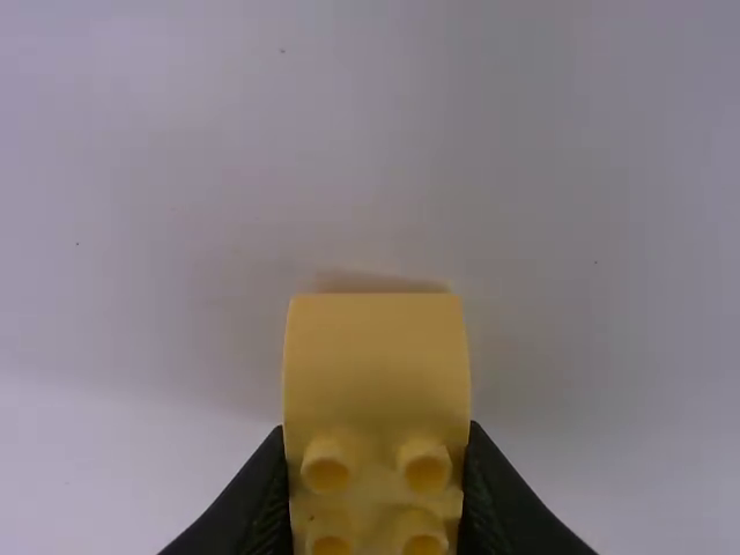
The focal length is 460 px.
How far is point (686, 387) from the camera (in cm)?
8.9
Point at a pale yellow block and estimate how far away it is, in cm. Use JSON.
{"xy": [376, 372], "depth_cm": 7.6}
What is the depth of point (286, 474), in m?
0.077
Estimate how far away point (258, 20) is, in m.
0.069
